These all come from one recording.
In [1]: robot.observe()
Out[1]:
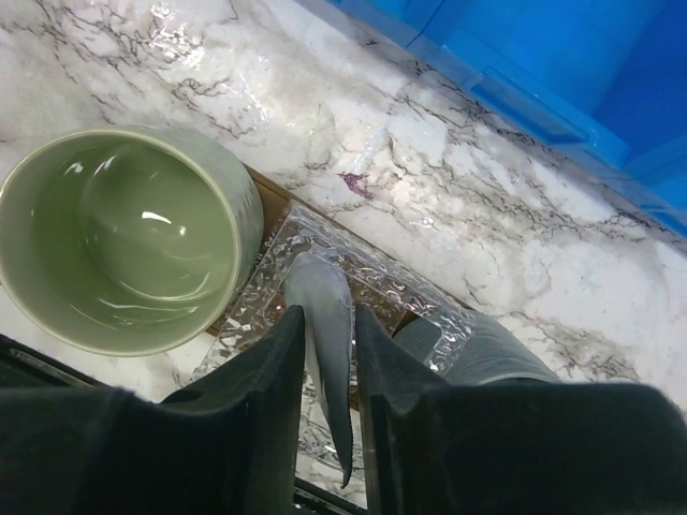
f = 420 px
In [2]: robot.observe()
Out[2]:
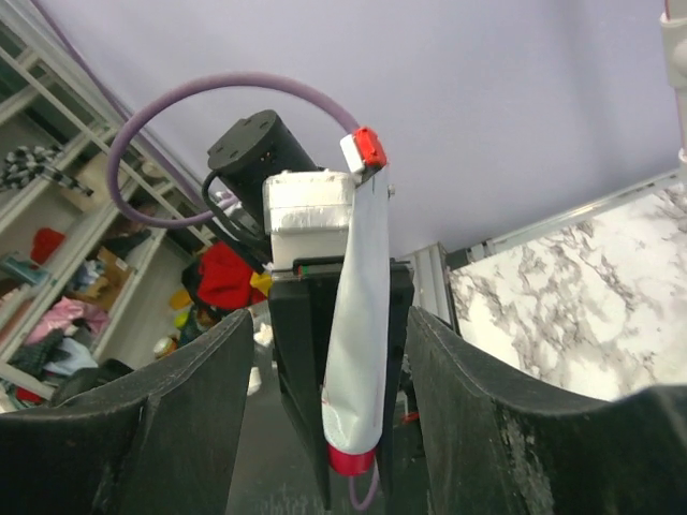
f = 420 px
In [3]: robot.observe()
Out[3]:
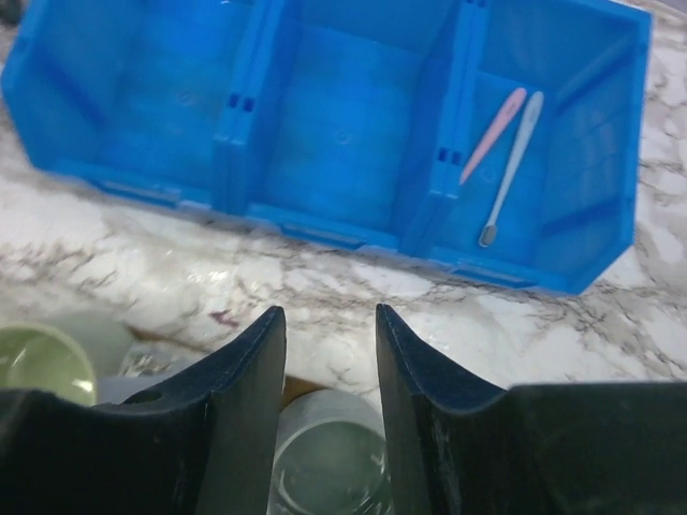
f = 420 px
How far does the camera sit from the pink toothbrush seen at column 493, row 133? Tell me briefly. It's about 42.6 centimeters away.
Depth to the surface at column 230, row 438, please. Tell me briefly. Estimated at 7.7 centimeters.
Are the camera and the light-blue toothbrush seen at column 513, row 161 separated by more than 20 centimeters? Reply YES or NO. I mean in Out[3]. YES
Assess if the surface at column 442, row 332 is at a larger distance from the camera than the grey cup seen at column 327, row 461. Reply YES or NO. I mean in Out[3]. YES
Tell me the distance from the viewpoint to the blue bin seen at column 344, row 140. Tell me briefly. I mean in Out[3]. Somewhere near 41.1 centimeters.
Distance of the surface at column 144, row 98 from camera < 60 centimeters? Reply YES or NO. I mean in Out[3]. YES
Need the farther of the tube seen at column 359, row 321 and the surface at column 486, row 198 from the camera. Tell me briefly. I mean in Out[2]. Looks like the surface at column 486, row 198.
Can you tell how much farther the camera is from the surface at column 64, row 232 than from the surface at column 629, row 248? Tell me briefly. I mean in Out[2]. Just about 178.6 centimeters.
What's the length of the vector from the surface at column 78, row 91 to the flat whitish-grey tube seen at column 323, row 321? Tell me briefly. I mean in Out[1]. Estimated: 22.8 centimeters.
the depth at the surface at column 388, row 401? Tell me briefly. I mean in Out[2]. 23.2 centimeters, roughly.
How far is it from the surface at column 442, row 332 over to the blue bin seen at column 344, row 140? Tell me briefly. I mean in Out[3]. Around 20.8 centimeters, point to point.
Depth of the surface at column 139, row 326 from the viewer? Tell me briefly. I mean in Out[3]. About 36.3 centimeters from the camera.
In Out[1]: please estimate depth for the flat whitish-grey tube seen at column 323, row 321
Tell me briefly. Close to 12.7 centimeters.
